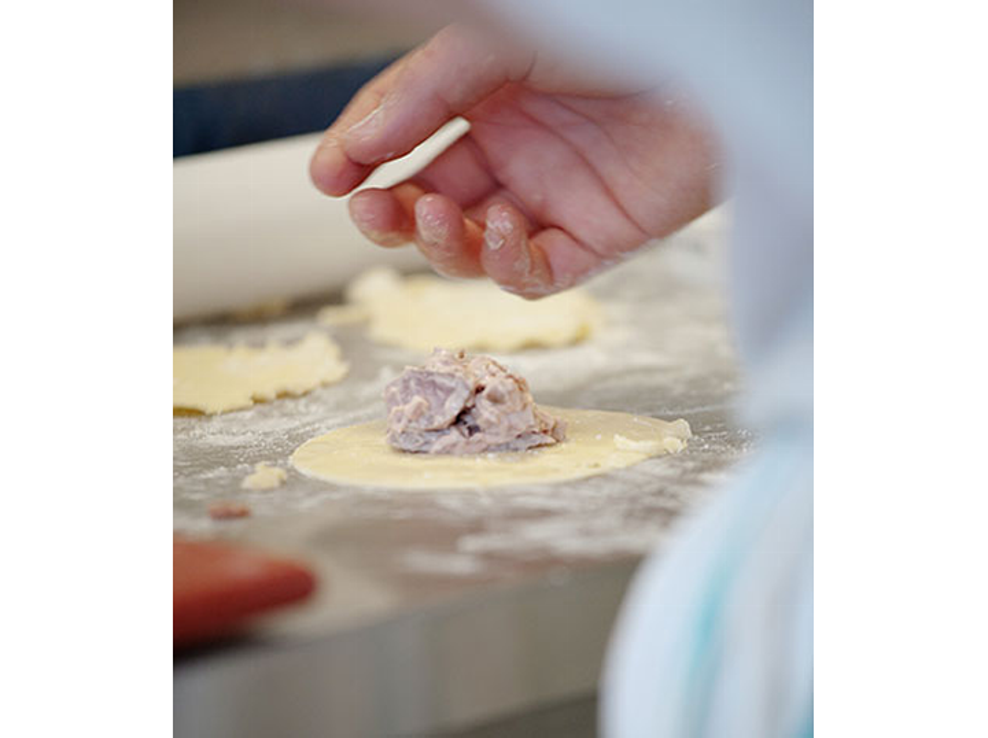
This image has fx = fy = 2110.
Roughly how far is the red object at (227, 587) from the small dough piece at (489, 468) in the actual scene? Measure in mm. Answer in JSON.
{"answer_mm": 145}
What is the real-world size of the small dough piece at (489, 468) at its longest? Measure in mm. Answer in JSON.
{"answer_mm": 129}
